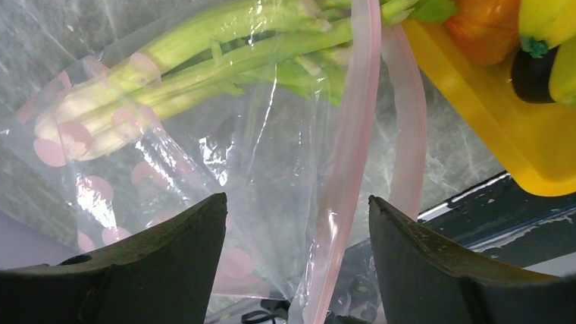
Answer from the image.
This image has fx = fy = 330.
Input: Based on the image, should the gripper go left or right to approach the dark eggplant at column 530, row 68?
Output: Right.
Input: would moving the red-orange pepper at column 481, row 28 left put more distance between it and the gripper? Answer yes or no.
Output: No.
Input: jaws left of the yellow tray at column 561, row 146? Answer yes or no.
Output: Yes.
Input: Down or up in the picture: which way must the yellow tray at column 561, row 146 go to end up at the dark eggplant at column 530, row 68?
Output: Up.
